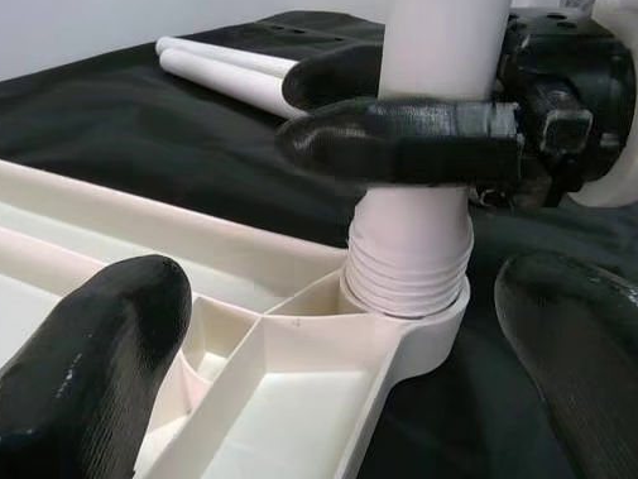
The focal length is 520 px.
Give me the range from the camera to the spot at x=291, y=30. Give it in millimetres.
about 744 millimetres
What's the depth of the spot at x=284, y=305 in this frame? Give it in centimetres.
about 21.5 centimetres
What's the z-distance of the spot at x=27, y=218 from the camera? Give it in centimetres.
about 30.2 centimetres
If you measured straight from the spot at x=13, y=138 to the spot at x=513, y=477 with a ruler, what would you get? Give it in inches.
about 17.4 inches
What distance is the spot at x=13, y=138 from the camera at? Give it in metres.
about 0.426 metres
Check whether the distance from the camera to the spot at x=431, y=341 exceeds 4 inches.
yes
